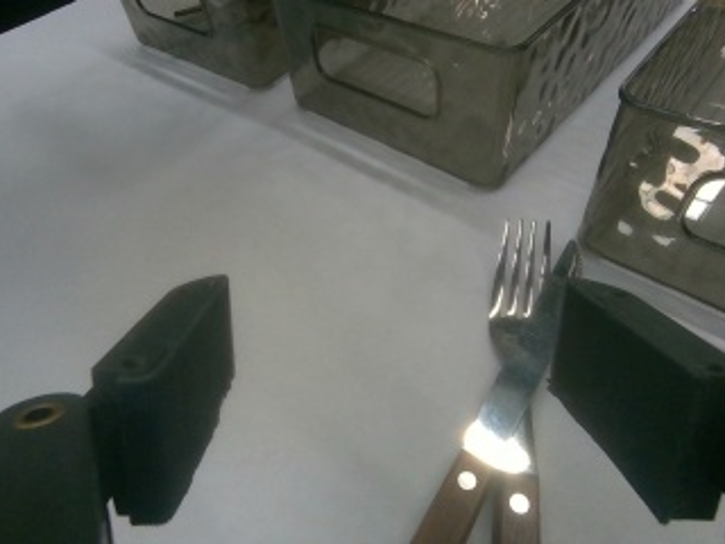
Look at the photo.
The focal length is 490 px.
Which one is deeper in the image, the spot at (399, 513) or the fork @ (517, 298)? The fork @ (517, 298)
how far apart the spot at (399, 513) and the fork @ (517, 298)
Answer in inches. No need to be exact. Approx. 4 inches
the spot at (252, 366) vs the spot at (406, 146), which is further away The spot at (406, 146)
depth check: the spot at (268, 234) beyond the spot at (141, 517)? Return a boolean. True
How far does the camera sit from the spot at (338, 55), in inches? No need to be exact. Approx. 10 inches
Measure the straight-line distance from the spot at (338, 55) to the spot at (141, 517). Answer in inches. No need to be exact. Approx. 10 inches
